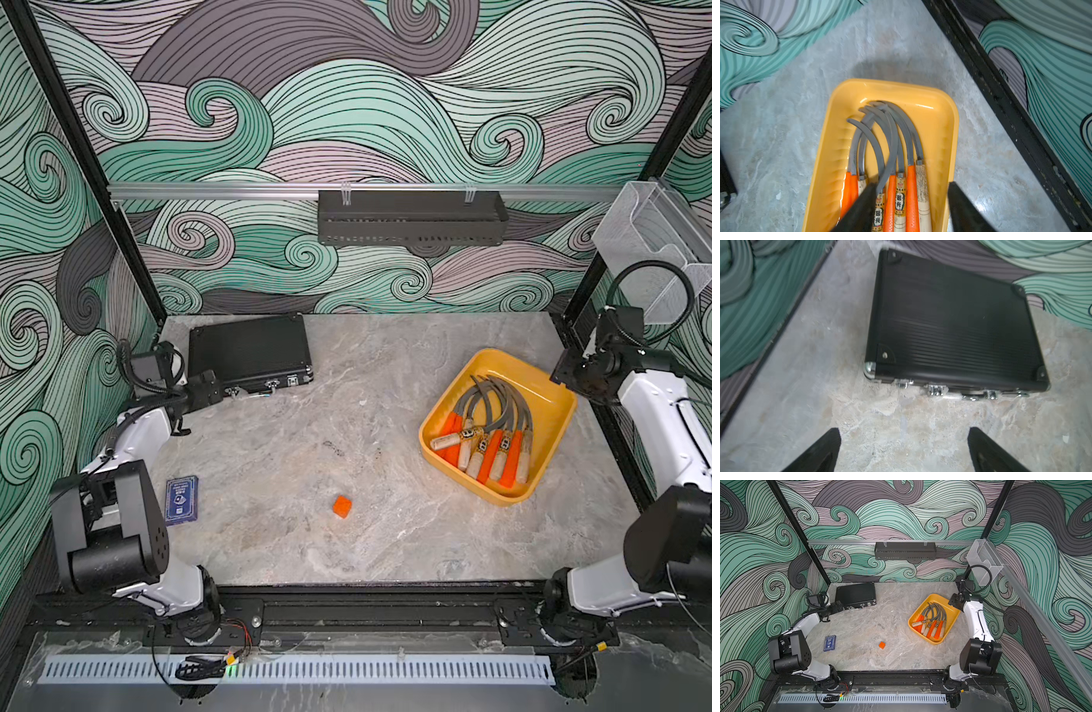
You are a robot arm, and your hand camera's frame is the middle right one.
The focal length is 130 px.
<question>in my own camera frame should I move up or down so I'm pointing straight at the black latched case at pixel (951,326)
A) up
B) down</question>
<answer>A</answer>
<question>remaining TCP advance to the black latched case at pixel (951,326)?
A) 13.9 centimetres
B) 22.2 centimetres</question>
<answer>A</answer>
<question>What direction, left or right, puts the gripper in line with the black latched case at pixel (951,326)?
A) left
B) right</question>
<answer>B</answer>
